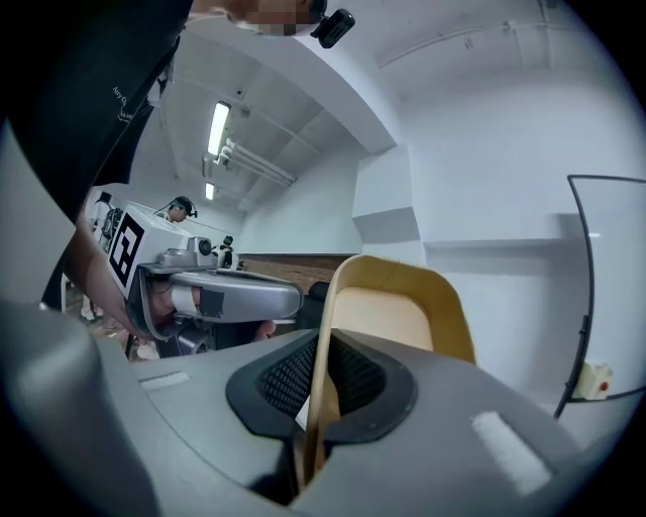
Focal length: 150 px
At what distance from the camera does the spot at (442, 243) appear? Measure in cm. 75.0
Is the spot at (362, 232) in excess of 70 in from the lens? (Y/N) N.
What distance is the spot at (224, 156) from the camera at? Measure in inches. 77.2
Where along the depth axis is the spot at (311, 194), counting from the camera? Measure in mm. 1961
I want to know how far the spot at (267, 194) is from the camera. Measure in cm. 362.9
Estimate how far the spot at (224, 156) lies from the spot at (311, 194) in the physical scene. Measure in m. 1.665
